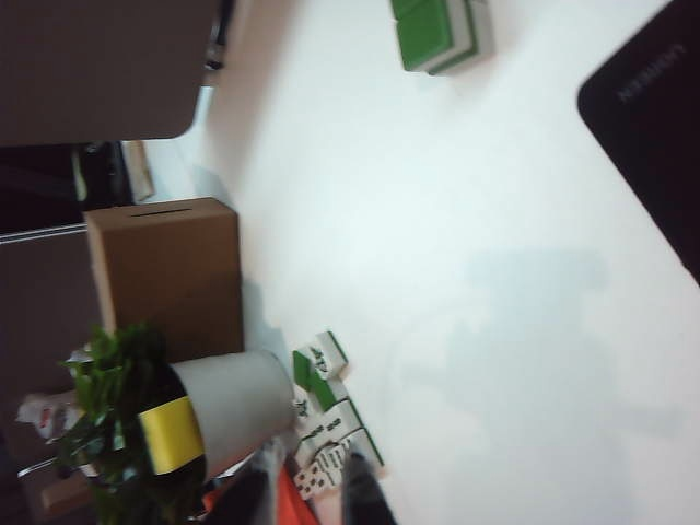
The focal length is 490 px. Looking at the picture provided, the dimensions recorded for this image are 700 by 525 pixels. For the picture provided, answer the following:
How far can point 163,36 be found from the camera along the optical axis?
1.812 feet

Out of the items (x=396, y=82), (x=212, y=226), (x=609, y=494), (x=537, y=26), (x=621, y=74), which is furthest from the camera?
(x=212, y=226)

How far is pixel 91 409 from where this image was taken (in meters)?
0.538

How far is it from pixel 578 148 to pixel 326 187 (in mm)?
272

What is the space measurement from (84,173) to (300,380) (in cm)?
90.2

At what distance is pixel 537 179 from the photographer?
12.77 inches

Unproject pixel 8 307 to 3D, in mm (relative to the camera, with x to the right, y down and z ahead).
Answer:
(-1087, 136, 1543)

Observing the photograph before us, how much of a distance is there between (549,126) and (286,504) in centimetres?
57.5

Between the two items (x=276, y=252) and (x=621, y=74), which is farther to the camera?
(x=276, y=252)

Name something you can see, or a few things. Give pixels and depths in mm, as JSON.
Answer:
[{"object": "grey plant pot", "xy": [224, 409], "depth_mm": 589}]

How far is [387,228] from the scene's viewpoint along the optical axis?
17.77 inches

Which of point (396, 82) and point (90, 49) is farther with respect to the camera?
point (90, 49)

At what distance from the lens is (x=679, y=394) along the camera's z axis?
281mm

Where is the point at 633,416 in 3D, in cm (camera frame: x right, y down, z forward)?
(16.7, 9.3, 30.4)

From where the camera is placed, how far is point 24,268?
153.5 cm

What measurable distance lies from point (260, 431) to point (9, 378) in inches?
56.09

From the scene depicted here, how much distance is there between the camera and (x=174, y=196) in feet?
2.969

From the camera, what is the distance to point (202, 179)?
2.559 ft
